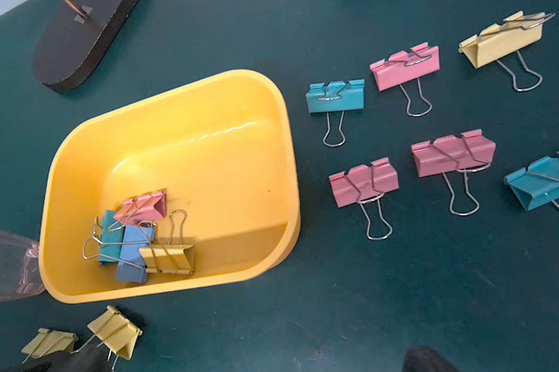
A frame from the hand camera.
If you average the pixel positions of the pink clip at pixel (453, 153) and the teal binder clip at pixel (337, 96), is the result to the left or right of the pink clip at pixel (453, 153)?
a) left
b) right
a)
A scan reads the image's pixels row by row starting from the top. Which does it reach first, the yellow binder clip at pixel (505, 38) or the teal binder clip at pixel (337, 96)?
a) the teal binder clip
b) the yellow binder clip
b)
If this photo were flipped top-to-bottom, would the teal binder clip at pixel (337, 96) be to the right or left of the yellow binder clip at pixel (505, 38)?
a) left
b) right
a)
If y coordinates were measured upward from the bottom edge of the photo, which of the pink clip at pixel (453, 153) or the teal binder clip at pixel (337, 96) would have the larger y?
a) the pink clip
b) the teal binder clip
b)
